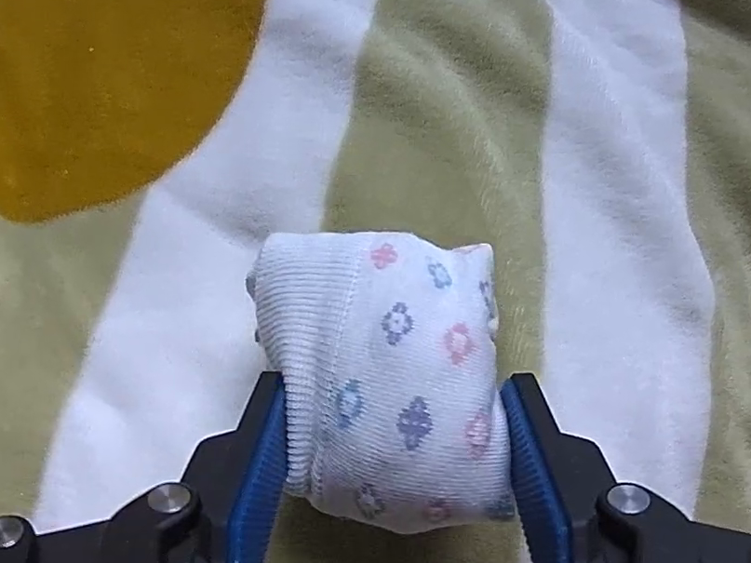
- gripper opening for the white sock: 4 centimeters
